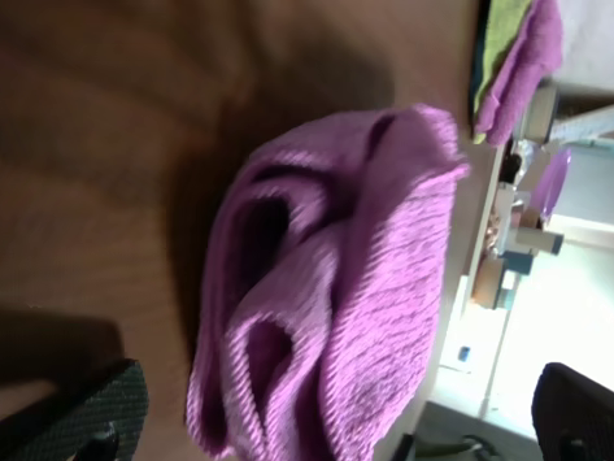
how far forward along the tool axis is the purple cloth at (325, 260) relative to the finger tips 0.022 metres
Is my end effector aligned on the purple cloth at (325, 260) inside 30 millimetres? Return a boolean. true
